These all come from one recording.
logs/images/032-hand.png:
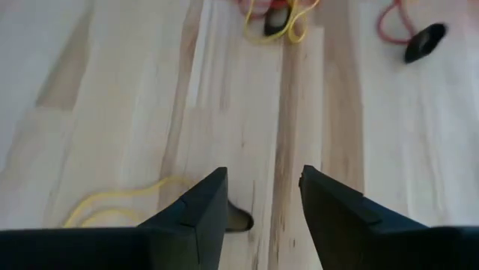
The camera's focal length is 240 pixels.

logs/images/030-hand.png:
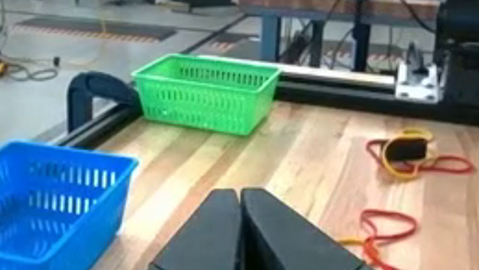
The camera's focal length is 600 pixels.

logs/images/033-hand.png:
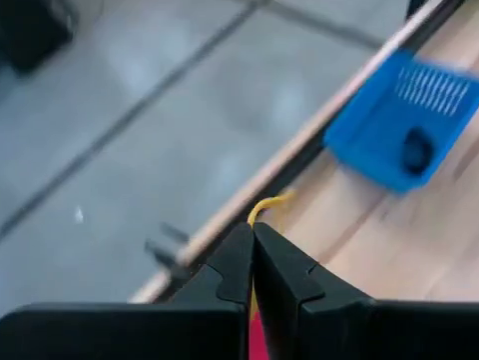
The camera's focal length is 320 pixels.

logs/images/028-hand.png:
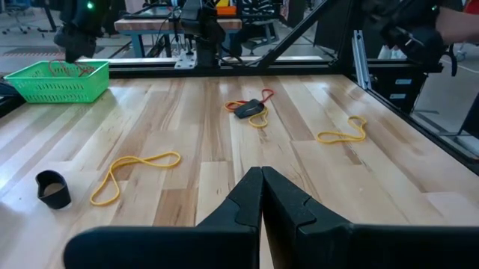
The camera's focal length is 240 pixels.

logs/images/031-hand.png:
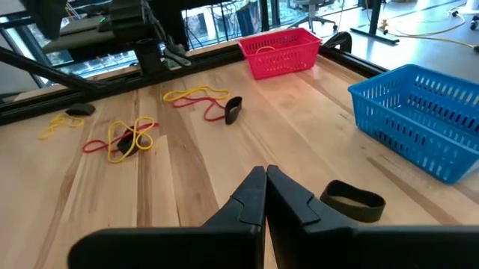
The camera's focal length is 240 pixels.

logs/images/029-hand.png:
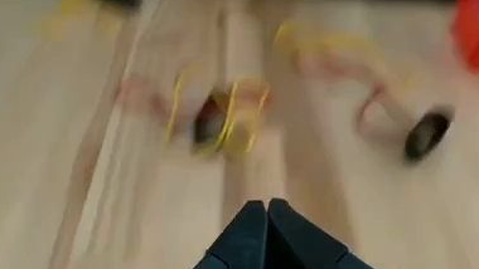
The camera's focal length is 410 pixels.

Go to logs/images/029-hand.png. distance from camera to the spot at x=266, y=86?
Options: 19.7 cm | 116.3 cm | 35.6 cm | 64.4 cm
35.6 cm
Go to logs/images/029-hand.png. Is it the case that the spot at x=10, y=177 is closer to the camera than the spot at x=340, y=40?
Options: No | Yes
Yes
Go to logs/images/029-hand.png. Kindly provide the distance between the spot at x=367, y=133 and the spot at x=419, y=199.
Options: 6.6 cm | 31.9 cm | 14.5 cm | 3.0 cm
6.6 cm
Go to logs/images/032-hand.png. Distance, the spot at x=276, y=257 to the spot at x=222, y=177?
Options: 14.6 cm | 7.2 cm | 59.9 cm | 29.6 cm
14.6 cm
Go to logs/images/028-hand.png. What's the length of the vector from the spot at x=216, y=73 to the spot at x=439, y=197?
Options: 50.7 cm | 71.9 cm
50.7 cm
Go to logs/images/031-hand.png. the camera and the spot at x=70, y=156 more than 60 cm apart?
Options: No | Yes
No
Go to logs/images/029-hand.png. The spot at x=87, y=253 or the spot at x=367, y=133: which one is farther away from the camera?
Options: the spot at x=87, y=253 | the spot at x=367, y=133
the spot at x=367, y=133
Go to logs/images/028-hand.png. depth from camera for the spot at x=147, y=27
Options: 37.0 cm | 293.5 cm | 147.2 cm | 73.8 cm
147.2 cm
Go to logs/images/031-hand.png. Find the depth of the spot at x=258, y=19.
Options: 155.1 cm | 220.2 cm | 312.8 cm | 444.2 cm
312.8 cm
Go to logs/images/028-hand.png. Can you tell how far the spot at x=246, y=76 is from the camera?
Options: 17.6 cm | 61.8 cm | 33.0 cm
61.8 cm
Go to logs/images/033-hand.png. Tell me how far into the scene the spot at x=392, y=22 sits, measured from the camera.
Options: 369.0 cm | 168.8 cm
168.8 cm
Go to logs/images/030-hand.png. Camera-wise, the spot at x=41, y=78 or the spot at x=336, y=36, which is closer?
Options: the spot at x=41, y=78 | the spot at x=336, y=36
the spot at x=336, y=36
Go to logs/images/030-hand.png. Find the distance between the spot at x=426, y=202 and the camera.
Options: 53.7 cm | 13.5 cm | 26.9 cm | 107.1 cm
53.7 cm
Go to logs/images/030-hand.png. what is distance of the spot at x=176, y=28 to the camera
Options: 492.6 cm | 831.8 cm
492.6 cm
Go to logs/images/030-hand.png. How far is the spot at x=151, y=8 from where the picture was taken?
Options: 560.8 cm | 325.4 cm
560.8 cm
